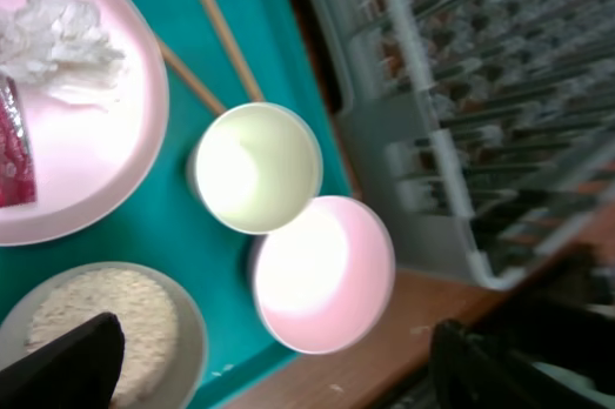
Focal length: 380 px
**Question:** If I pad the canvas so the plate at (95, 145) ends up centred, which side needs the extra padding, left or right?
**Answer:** left

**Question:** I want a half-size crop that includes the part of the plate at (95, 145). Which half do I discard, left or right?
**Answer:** right

